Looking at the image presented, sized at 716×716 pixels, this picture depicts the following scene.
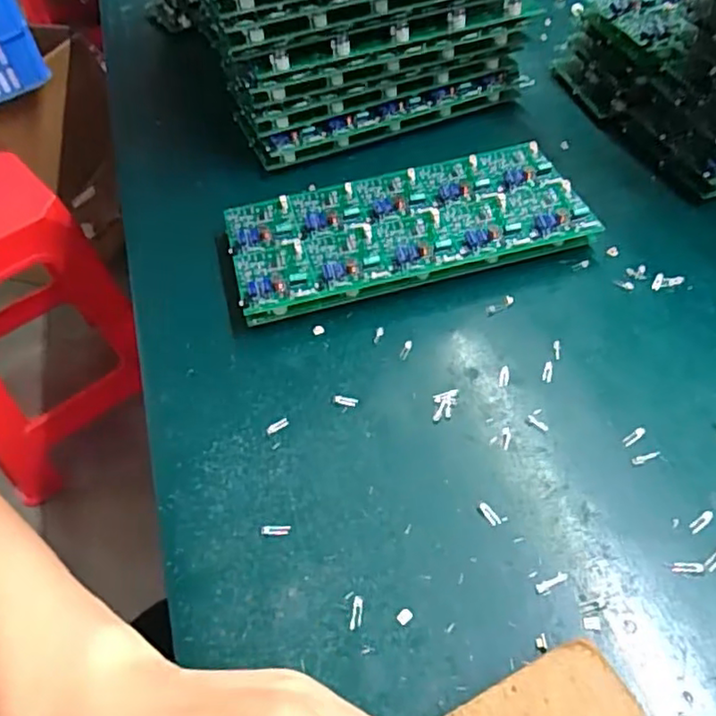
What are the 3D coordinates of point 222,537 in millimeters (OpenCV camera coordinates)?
(-63, 84, 302)

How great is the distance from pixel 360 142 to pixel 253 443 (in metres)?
0.292

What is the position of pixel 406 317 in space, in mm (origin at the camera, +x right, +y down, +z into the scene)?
(30, -25, 393)

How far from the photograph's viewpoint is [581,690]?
0.233 metres

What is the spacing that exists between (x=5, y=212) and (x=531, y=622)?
1024 millimetres

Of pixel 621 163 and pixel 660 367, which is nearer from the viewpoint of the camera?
pixel 660 367

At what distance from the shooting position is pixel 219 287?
42.7cm

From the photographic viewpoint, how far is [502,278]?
40.7 cm

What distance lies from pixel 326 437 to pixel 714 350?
218mm

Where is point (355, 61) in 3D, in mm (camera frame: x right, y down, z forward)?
(-2, -220, 478)

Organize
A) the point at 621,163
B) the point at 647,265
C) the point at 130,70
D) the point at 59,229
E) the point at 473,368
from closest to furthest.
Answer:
the point at 473,368 < the point at 647,265 < the point at 621,163 < the point at 130,70 < the point at 59,229

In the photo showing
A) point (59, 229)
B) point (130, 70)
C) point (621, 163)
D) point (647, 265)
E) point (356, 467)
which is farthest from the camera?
point (59, 229)

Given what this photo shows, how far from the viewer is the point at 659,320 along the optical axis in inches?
14.78

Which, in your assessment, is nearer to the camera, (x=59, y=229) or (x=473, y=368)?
(x=473, y=368)

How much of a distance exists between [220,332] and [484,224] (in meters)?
0.179

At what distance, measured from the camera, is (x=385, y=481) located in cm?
31.7

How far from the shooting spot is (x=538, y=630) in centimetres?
26.4

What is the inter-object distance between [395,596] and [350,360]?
0.142 metres

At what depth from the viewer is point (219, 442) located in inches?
13.45

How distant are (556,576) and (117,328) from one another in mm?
1068

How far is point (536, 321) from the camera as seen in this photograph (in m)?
0.379

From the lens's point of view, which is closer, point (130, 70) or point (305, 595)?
point (305, 595)

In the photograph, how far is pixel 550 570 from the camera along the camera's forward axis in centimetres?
28.1
